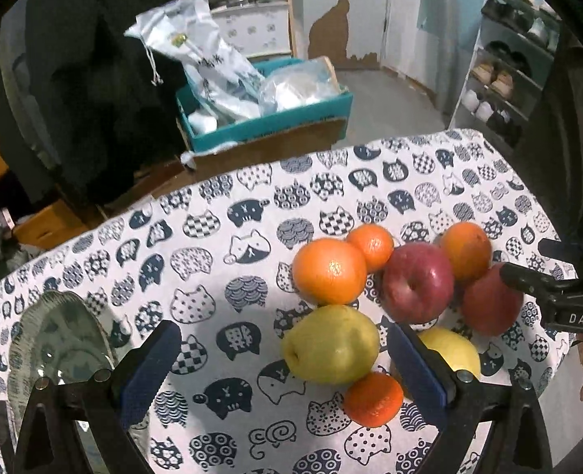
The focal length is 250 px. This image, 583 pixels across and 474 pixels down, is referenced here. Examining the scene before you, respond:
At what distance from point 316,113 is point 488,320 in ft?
1.490

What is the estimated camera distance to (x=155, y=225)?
0.808ft

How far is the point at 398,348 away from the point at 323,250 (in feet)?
0.358

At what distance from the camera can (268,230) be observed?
0.870ft

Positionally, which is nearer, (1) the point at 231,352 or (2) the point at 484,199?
(1) the point at 231,352

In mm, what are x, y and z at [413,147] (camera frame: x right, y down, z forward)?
(178, -131, 318)

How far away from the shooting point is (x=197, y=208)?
0.883 ft

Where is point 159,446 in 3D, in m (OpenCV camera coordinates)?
(-0.115, 0.184, 0.139)

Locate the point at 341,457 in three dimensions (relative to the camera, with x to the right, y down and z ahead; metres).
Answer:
(0.044, 0.179, 0.143)

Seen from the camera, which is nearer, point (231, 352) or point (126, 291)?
point (231, 352)

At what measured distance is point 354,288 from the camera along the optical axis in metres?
0.190

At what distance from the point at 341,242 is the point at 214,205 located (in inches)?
5.99

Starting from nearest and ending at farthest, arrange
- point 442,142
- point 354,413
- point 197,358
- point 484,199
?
point 354,413 → point 197,358 → point 484,199 → point 442,142

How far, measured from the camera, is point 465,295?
203mm

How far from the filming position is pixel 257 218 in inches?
10.65

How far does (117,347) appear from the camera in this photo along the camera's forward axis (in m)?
0.194

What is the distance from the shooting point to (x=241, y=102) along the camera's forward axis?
459mm

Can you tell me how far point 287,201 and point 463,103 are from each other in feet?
3.738

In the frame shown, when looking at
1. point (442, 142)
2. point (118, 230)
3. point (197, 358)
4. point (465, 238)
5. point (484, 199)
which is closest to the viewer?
point (197, 358)

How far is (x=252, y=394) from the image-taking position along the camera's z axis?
172mm

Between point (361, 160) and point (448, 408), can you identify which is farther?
point (361, 160)

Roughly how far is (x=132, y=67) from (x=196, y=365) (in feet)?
1.773

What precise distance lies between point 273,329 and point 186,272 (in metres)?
0.099
